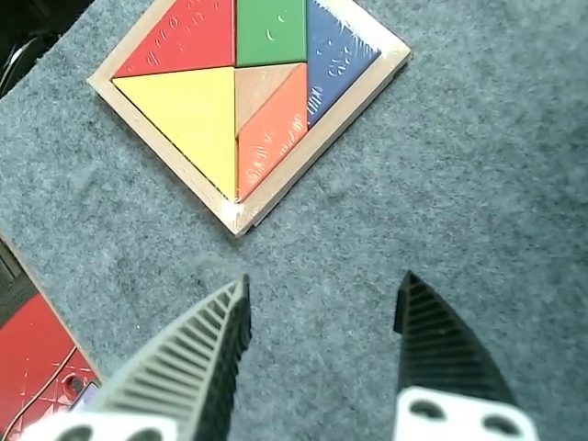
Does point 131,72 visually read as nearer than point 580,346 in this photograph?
No

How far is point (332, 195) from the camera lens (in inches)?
8.68

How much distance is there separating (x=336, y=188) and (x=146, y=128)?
114 millimetres

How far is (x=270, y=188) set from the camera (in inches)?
8.66

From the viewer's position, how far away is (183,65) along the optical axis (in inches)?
9.28

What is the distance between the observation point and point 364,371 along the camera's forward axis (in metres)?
0.21

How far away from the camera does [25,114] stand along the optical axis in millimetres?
266

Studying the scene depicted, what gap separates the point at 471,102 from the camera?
0.21 m

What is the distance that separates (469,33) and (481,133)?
52 millimetres

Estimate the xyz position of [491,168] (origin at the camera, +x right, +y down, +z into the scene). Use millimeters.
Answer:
(100, -27, 204)

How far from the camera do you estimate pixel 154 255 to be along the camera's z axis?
239 millimetres

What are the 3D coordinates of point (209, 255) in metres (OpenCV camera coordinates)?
(-0.043, 0.018, 0.232)

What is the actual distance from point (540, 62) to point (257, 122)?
14.3 cm

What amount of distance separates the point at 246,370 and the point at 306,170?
0.366 feet

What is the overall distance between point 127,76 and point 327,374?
20.1 centimetres

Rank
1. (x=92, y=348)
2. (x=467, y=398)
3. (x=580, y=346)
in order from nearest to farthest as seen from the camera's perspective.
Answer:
(x=467, y=398) → (x=580, y=346) → (x=92, y=348)

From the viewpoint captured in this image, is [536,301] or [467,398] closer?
[467,398]

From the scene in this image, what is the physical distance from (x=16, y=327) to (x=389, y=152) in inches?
26.94

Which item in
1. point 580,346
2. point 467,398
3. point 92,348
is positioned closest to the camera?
point 467,398

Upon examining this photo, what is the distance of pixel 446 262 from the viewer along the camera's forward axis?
8.05 inches

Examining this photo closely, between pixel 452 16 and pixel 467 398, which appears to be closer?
pixel 467 398

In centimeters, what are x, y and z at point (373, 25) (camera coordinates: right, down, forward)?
(4.5, -10.2, 21.5)

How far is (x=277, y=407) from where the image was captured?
216 millimetres
